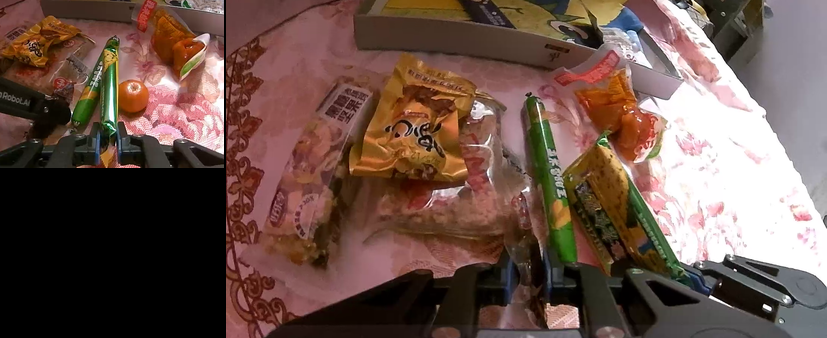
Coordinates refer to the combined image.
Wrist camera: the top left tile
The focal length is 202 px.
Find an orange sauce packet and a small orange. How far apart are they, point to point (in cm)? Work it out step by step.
Orange sauce packet: at (179, 47), depth ≈ 22.7 cm
Small orange: at (133, 95), depth ≈ 19.6 cm
Gap in the image plane ≈ 8.1 cm
Depth gap = 22.7 − 19.6 = 3.1 cm
Total distance = √(gap in the image plane² + depth gap²) = √(8.1² + 3.1²) = 8.7 cm
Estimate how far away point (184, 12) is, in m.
0.25
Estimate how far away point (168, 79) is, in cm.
23.0
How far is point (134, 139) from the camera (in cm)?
10.2
